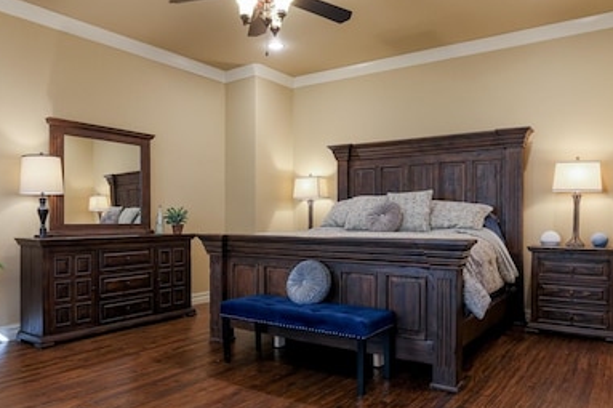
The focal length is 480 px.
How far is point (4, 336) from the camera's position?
3900 millimetres

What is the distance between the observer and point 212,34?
4.77 metres

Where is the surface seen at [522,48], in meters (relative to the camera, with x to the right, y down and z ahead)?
(2.13, -1.53, 4.81)

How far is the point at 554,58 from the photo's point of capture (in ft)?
15.2

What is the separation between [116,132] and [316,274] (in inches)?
109

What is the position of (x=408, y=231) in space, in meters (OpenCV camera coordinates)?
(0.99, 0.27, 4.65)

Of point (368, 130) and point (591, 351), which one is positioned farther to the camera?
point (368, 130)

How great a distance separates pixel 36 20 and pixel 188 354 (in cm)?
319

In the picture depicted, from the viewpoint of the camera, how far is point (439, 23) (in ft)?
14.9

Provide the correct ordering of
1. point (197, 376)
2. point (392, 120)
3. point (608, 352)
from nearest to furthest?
1. point (197, 376)
2. point (608, 352)
3. point (392, 120)

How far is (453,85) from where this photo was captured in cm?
518

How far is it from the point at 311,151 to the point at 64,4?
3.18 metres

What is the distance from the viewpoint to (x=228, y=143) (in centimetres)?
603

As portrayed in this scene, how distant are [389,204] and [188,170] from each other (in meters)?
2.42

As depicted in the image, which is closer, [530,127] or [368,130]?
[530,127]

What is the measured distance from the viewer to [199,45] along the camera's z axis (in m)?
5.09

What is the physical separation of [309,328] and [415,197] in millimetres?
2335

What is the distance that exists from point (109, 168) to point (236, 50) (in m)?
1.86

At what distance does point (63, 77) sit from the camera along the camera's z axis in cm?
438

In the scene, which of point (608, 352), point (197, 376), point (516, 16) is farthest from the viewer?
point (516, 16)

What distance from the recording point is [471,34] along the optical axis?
485cm

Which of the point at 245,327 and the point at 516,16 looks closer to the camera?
the point at 245,327

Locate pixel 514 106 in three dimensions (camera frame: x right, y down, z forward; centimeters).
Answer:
(207, -97, 483)
